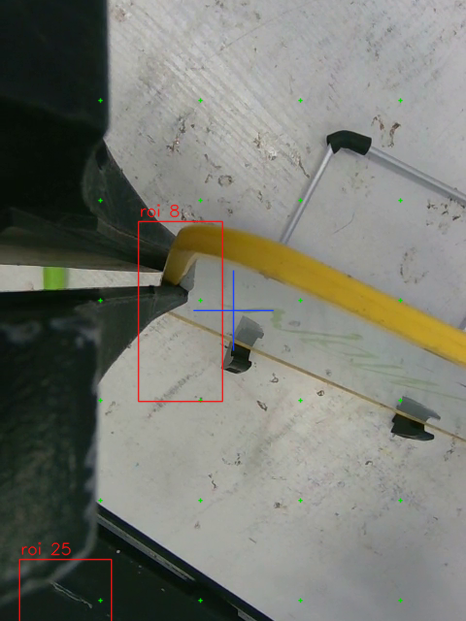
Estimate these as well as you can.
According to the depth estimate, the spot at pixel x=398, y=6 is 23.6 cm from the camera.
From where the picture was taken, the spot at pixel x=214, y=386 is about 31.1 cm away.
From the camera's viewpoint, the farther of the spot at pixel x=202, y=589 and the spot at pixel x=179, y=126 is the spot at pixel x=202, y=589.
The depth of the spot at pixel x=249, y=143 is 25.7 cm.
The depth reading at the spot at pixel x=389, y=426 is 32.9 cm.
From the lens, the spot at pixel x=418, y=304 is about 29.7 cm away.
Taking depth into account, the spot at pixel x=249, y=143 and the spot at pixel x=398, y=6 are 11.5 cm apart.
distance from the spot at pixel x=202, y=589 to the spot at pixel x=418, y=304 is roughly 31.1 cm
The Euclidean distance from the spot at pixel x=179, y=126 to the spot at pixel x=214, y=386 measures 18.0 cm.
